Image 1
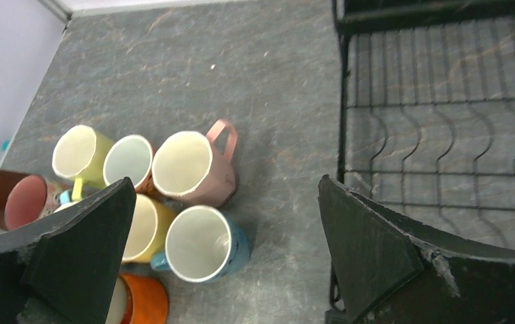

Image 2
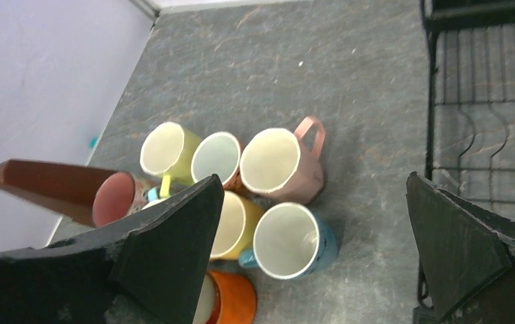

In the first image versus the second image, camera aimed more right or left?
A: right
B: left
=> A
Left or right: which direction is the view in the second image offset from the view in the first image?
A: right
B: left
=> B
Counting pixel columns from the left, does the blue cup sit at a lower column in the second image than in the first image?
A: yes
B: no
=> B
